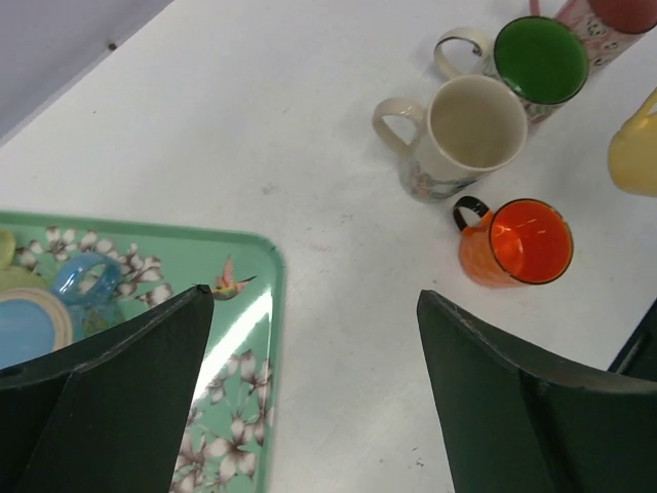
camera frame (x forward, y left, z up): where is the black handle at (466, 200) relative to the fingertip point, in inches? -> (10.6, -5.9, 2.7)
